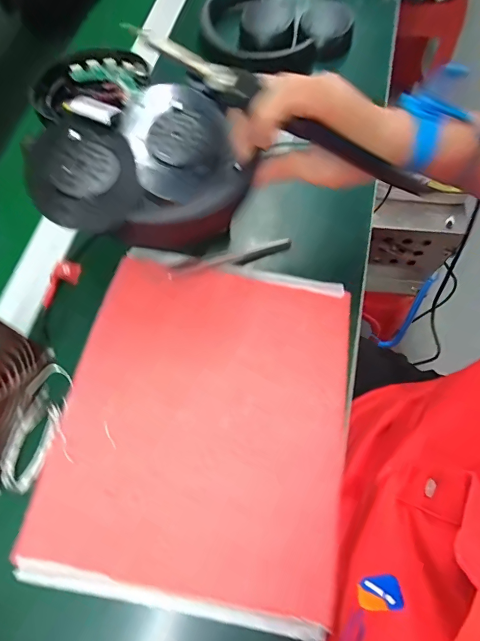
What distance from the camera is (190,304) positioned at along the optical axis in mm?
359

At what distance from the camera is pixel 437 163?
31.2 cm

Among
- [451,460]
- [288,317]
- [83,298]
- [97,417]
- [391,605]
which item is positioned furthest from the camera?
[83,298]

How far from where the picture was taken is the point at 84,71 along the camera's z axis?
300 millimetres

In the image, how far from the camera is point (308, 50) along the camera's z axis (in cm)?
52.4

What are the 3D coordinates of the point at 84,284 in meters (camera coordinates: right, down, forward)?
(-0.159, -0.037, 0.398)

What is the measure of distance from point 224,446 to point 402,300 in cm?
58.4

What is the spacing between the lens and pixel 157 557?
28.3 cm

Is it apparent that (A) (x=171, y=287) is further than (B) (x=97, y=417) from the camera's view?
Yes

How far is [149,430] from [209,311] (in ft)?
0.38

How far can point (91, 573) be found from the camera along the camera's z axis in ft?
0.92

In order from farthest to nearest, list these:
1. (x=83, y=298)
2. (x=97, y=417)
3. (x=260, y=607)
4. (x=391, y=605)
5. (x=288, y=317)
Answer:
(x=83, y=298), (x=288, y=317), (x=97, y=417), (x=260, y=607), (x=391, y=605)

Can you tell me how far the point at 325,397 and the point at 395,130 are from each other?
0.21 metres

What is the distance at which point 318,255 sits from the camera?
1.768ft

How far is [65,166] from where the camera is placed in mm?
243

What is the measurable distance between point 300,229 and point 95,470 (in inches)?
14.73

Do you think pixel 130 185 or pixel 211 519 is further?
pixel 211 519

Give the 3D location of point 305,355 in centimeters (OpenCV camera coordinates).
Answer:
(5.9, 3.2, 34.8)

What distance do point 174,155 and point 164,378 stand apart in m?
0.18

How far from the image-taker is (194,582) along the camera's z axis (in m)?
0.28

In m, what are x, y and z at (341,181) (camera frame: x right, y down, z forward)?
(0.074, -0.101, 0.282)

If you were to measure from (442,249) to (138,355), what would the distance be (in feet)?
1.80

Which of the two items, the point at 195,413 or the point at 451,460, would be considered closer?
the point at 451,460
